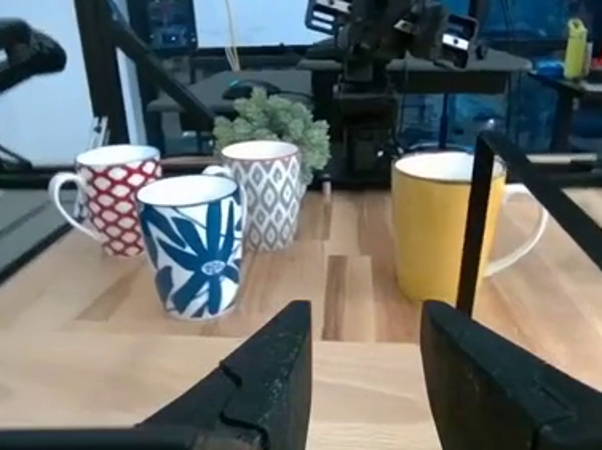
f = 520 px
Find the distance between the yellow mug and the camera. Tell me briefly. Looks like 16.9 in.
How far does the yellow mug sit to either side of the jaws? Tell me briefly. 2.7 in right.
